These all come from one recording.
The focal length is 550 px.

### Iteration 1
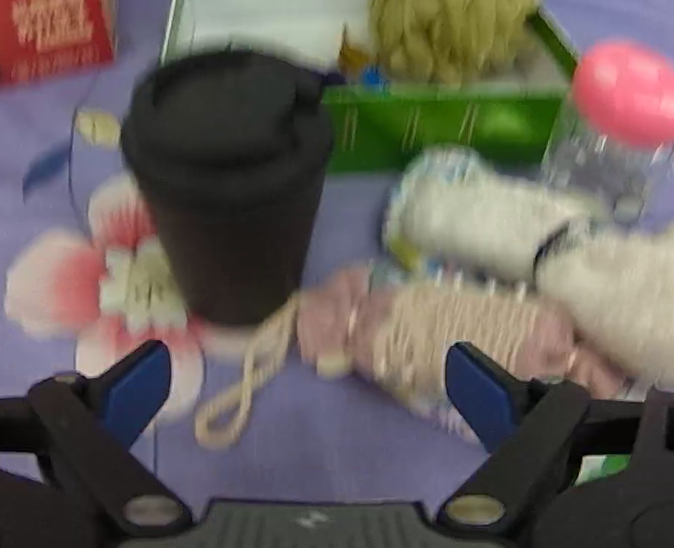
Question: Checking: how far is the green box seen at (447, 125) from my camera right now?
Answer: I'd estimate 0.320 m.


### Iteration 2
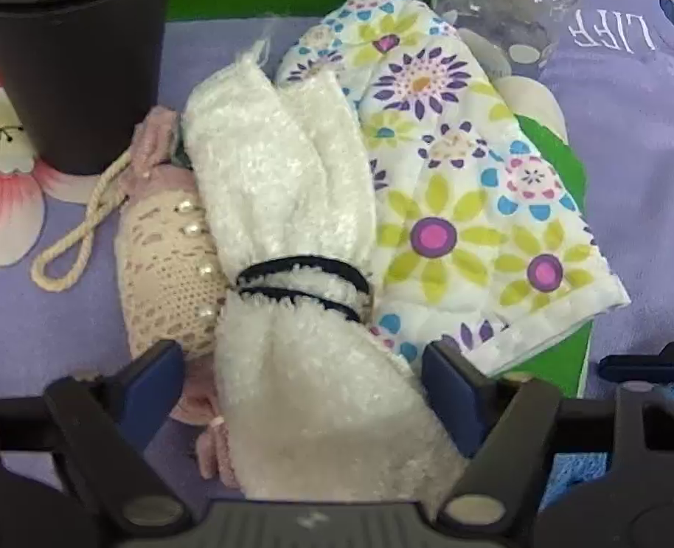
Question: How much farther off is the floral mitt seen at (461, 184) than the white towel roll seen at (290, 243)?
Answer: Close to 0.035 m.

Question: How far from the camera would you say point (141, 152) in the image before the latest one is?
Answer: About 0.194 m.

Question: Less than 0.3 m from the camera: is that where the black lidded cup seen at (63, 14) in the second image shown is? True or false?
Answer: True

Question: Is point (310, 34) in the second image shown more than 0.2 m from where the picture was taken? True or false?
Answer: True

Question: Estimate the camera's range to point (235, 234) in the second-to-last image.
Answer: It's 0.209 m away.

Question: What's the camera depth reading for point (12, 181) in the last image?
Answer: I'd estimate 0.218 m.

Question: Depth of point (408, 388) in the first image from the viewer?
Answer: It's 0.229 m away.

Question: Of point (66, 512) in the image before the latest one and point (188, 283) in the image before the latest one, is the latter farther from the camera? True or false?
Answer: True

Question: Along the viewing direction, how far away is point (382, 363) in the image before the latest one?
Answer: It's about 0.229 m away.

